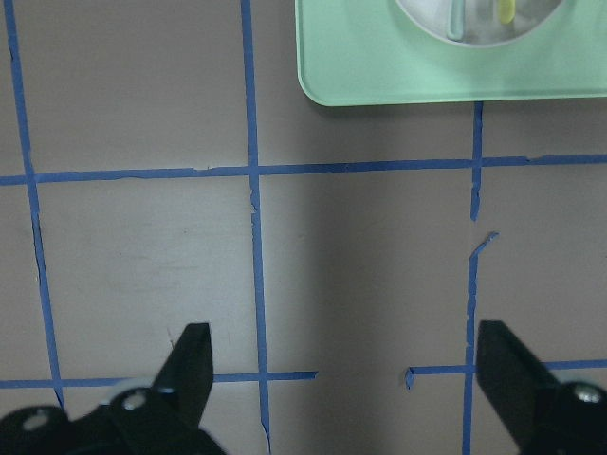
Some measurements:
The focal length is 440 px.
The depth of the spot at pixel (349, 32) is 46 cm.
The depth of the spot at pixel (280, 426) is 53 cm.
The depth of the spot at pixel (113, 42) is 46 cm.
The depth of the spot at pixel (469, 254) is 50 cm.
The depth of the spot at pixel (41, 399) is 52 cm.
